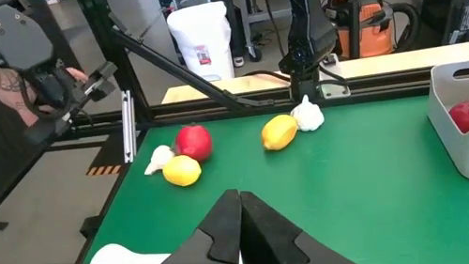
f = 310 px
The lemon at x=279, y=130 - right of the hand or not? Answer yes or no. yes
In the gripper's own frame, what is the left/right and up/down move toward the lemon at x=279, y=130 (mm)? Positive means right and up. (103, -97)
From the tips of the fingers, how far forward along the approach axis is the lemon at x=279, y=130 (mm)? 408
